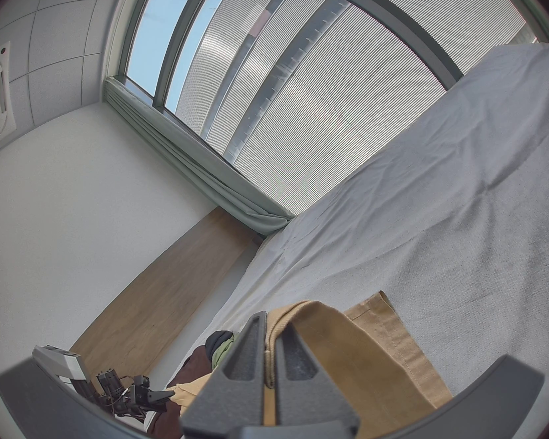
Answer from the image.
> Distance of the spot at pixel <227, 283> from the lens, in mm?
1064 mm.
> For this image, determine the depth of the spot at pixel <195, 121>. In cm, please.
120.3 cm.
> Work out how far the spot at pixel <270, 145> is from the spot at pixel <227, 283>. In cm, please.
94.5 cm.
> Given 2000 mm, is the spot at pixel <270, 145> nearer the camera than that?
Yep.
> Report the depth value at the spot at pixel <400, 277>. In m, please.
0.221 m.
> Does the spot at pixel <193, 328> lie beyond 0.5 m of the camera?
Yep.
